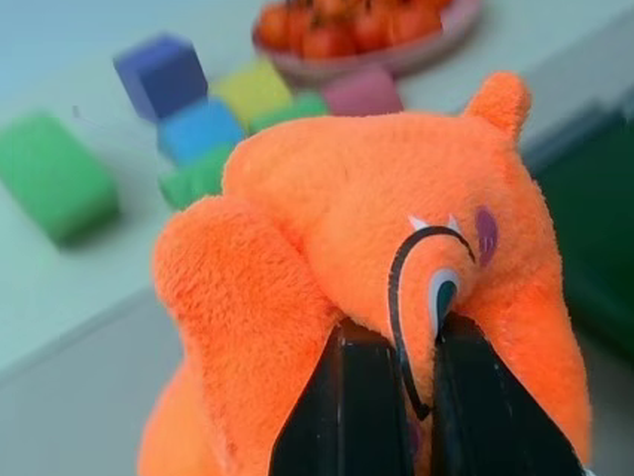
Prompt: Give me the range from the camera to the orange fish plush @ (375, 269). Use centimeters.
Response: 8.9 cm

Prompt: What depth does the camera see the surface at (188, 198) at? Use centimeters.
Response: 34.6 cm

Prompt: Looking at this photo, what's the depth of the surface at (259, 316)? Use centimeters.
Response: 10.0 cm

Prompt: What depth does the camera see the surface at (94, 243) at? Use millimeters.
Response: 363 mm

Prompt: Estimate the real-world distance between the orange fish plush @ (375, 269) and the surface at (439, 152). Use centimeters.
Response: 2.9 cm

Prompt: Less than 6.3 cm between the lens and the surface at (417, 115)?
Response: no

